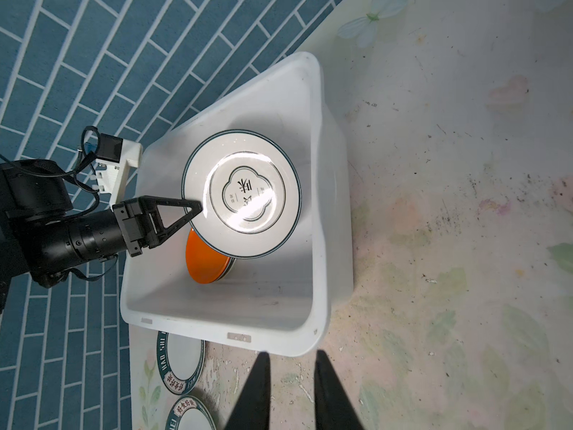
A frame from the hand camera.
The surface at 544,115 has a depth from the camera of 10.5 in.
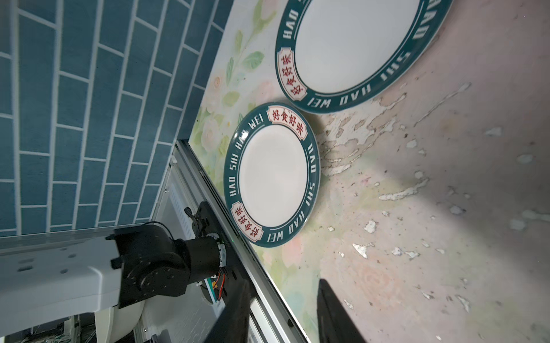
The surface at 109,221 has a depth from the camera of 20.6 in.
